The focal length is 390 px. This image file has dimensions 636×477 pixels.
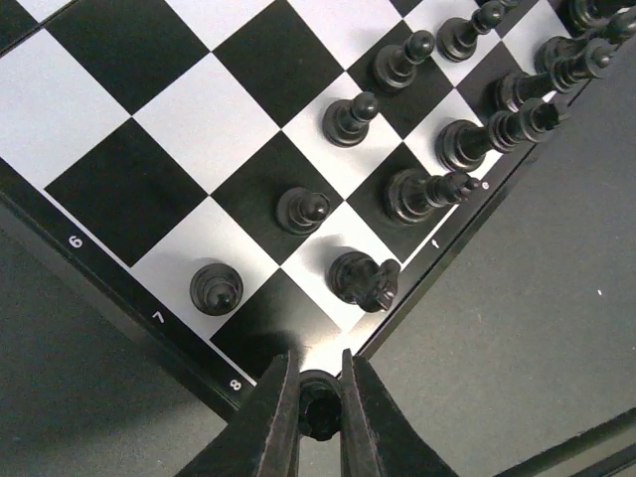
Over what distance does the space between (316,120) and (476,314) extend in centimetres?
10.7

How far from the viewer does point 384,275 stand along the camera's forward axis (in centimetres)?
10.9

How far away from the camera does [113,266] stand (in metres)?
0.112

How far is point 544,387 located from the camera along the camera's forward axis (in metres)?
0.181

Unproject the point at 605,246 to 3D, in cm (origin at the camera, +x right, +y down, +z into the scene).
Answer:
(14.3, 0.3, 19.3)

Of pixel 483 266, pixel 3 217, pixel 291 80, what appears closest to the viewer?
pixel 3 217

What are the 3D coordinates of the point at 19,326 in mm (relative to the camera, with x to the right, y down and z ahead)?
(-92, 26, 118)

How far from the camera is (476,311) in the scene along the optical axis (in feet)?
0.553

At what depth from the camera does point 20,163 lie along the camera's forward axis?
0.105 metres

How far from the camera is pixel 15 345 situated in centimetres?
11.7

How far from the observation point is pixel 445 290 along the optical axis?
6.45 inches

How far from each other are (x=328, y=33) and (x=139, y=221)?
3.43 inches

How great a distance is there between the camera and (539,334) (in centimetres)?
17.9

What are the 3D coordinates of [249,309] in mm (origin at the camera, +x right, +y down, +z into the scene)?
(-22, 22, 123)

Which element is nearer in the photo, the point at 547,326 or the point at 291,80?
the point at 291,80

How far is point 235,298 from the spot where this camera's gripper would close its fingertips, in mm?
36

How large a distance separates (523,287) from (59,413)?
186 millimetres

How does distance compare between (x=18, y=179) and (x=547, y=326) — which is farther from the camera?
(x=547, y=326)

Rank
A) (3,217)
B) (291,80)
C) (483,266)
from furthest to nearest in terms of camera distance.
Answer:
1. (483,266)
2. (291,80)
3. (3,217)

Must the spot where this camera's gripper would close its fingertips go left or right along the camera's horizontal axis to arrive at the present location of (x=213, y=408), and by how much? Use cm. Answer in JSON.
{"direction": "left", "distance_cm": 3.4}

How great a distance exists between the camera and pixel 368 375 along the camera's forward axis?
78 millimetres

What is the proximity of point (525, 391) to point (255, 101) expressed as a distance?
0.557 ft

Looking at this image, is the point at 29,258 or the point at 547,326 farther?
the point at 547,326

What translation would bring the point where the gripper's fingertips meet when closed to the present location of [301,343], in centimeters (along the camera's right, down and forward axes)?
(-0.6, 0.1, 3.3)

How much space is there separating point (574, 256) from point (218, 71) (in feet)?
0.587

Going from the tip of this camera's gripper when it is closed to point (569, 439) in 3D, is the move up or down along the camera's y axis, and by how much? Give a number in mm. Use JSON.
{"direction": "down", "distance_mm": 63}

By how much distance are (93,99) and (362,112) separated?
0.077 m
